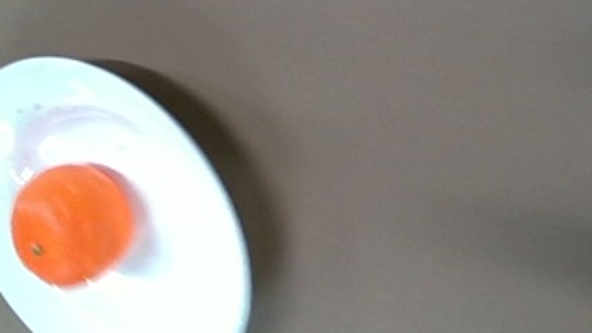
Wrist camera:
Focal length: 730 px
Going by the picture, should the orange @ column 72, row 224 be shifted right or left to make it less off-centre?
Right.
If we cropped this photo down to only its left half, would the orange @ column 72, row 224 still be in it?
Yes.
